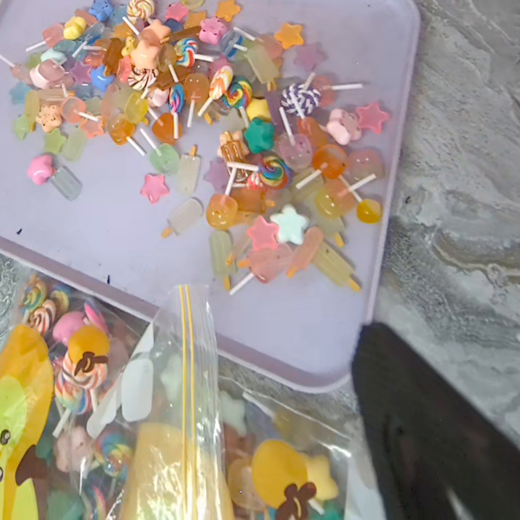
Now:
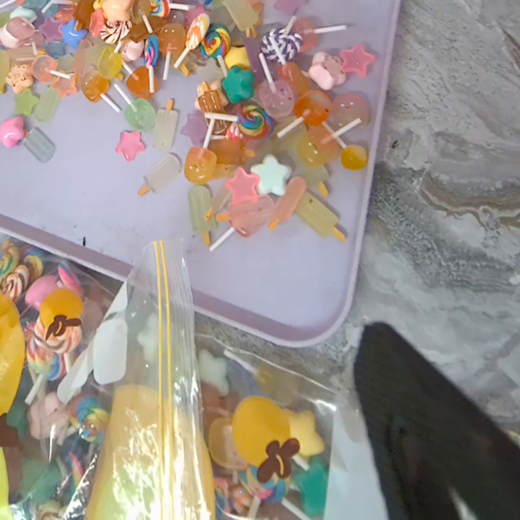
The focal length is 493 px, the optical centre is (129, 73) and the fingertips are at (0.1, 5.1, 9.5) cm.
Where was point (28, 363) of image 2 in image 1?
[56, 397]
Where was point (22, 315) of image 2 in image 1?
[50, 349]
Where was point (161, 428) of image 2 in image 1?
[184, 467]
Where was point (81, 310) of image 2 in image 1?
[107, 347]
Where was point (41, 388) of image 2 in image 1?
[68, 421]
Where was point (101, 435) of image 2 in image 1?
[124, 471]
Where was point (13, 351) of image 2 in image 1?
[42, 385]
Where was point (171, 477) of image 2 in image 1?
[193, 515]
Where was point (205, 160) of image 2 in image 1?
[227, 206]
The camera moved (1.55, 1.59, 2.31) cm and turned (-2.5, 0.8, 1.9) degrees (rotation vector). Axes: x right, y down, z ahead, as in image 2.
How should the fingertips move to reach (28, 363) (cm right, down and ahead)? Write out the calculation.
In image 1: (56, 397)
Lens distortion: small
With the camera's turn undone = (56, 397) rotated by (2.5, -0.8, -1.9) degrees = (61, 370)
Parallax in x = 61 - 28 = 33 px
Pixels from centre = 61 - 129 = -68 px
Depth = (focal length * move right - pixels from centre * move ahead) / parallax = (493 * 1.55 - (-68) * 2.31) / 33 = (764.15 - (-157.08)) / 33 = 921.23 / 33 = 27.9 cm
Right of the camera: about -5.7 cm
Down from the camera: about 15.3 cm
Offset = (right, down, depth) - fingertips = (-5.7, 15.3, 27.9) - (0.1, 5.1, 9.5) = (-5.8, 10.2, 18.4) cm
Between the fingers? no
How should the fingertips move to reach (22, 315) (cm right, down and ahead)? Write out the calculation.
In image 1: (50, 349)
Lens distortion: small
With the camera's turn undone = (50, 349) rotated by (2.5, -0.8, -1.9) degrees = (53, 324)
Parallax in x = 53 - 22 = 31 px
Pixels from centre = 53 - 129 = -76 px
Depth = (focal length * move right - pixels from centre * move ahead) / parallax = (493 * 1.55 - (-76) * 2.31) / 31 = (764.15 - (-175.56)) / 31 = 939.71 / 31 = 30.3 cm
Right of the camera: about -6.6 cm
Down from the camera: about 13.9 cm
Offset = (right, down, depth) - fingertips = (-6.6, 13.9, 30.3) - (0.1, 5.1, 9.5) = (-6.7, 8.8, 20.8) cm
Between the fingers? no
